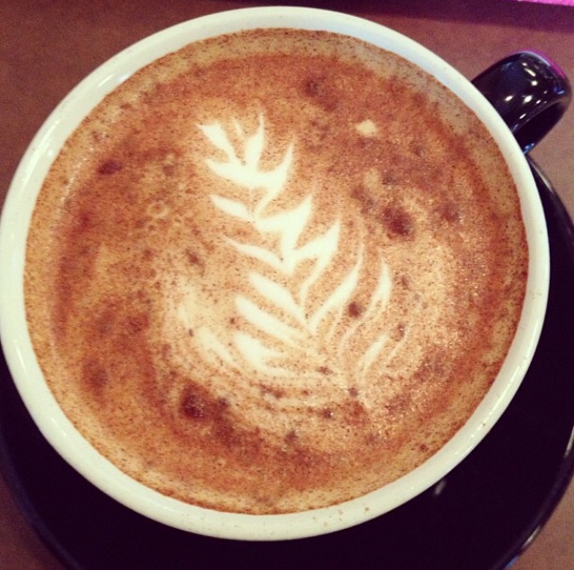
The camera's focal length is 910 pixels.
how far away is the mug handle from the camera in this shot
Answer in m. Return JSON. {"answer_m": 0.192}
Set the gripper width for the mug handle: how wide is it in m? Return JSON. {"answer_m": 0.018}
